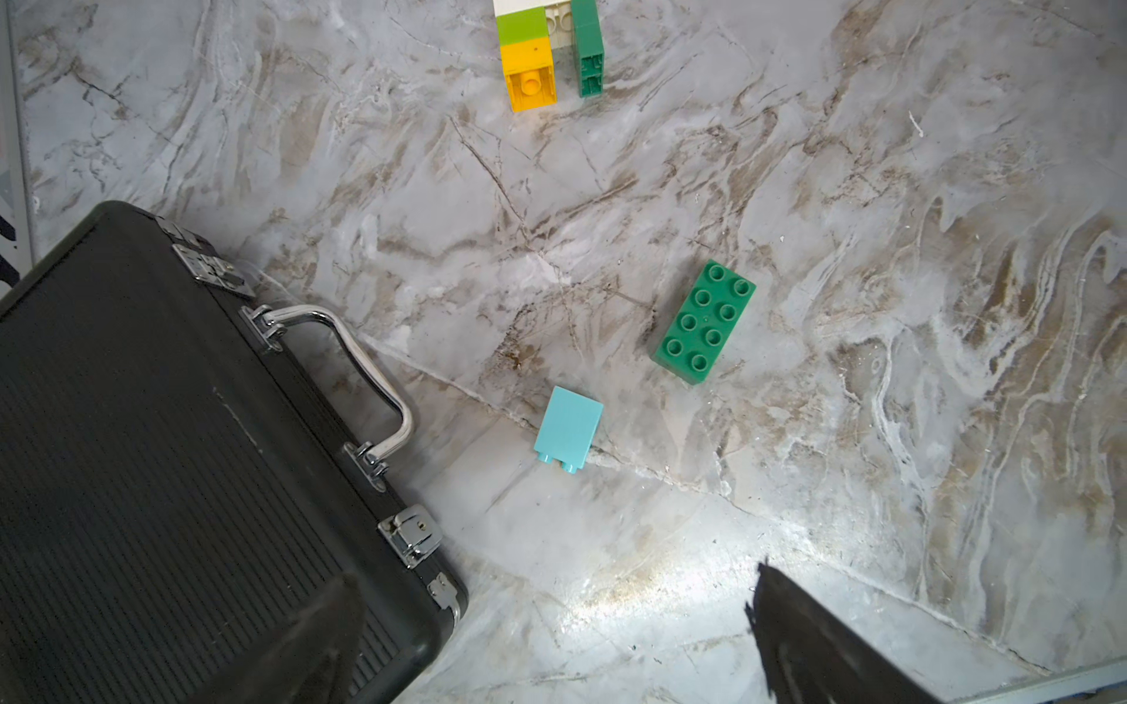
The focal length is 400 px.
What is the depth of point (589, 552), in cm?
24.1
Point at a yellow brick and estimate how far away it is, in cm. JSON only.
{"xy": [526, 57], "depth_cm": 24.7}
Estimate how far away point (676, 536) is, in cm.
23.9
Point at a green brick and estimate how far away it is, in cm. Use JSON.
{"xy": [702, 326], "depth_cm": 23.3}
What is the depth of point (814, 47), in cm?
26.8
